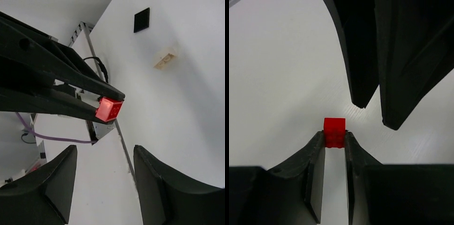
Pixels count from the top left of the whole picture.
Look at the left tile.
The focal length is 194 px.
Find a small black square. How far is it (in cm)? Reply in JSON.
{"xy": [142, 20], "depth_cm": 47.9}
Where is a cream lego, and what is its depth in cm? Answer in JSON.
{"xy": [165, 59], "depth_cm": 40.4}
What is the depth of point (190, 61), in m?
0.379
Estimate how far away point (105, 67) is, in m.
0.597
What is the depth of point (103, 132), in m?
0.583
